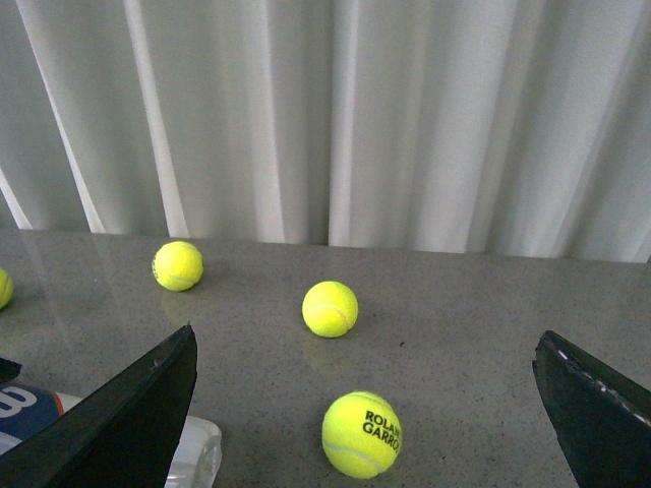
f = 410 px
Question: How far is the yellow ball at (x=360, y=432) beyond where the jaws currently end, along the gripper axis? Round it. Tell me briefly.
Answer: 5 in along the approach axis.

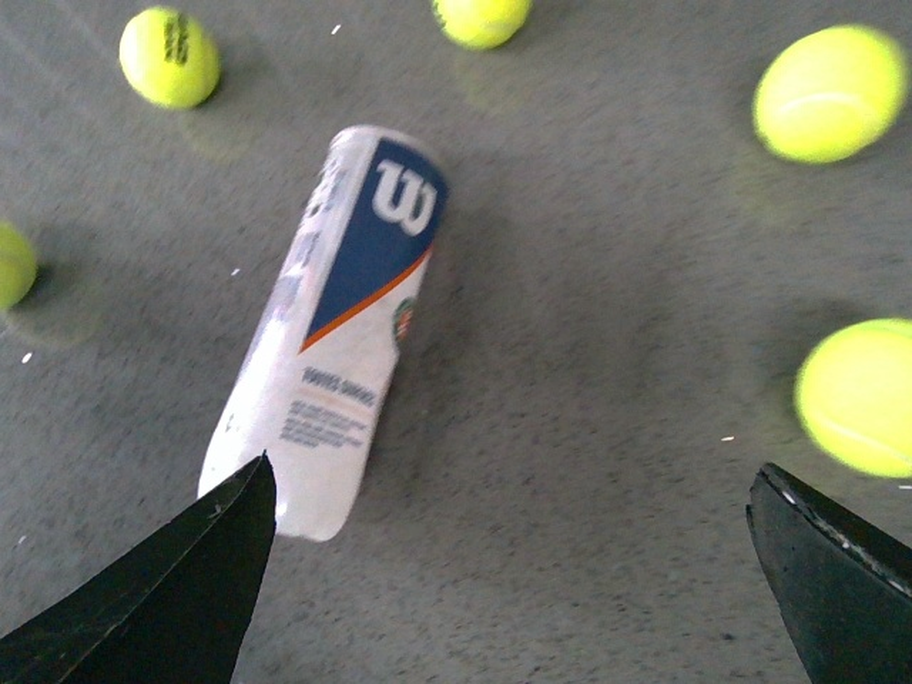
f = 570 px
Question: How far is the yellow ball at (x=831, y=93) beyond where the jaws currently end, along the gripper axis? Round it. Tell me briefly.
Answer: 9 in along the approach axis.

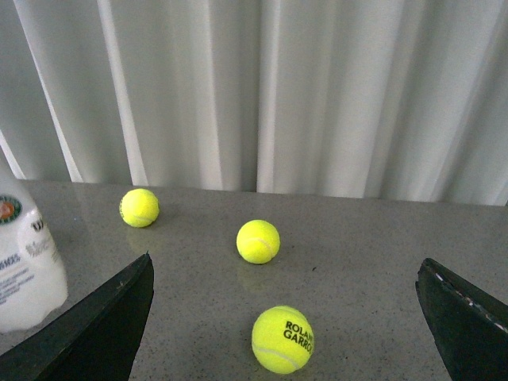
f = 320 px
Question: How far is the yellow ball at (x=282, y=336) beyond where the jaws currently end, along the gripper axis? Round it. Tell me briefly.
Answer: 5 in along the approach axis.

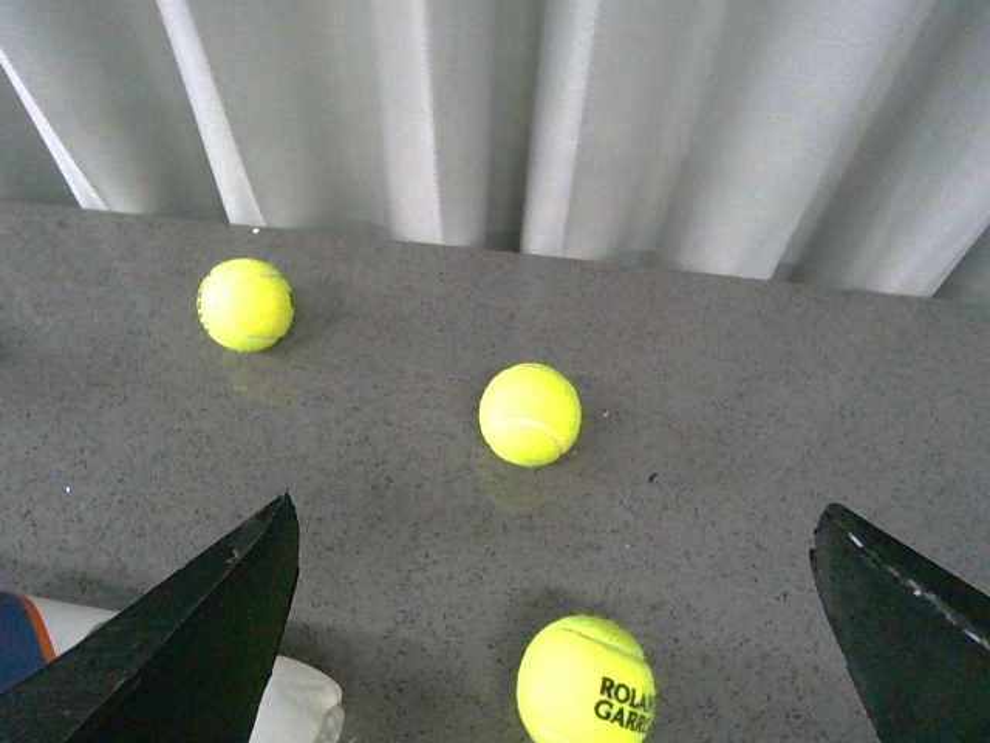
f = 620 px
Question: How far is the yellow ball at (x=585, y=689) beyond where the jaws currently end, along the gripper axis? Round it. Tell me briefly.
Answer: 4 in along the approach axis.

